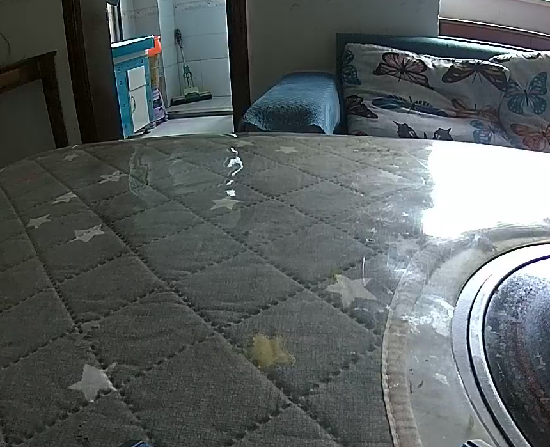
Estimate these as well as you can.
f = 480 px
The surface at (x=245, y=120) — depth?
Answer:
120 centimeters.
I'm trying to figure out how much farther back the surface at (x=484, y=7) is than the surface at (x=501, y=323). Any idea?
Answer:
The surface at (x=484, y=7) is farther by 199 centimeters.
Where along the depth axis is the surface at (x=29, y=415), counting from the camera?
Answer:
About 17 centimeters from the camera.
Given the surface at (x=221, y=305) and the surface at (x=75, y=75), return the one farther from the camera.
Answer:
The surface at (x=75, y=75), I'd say.
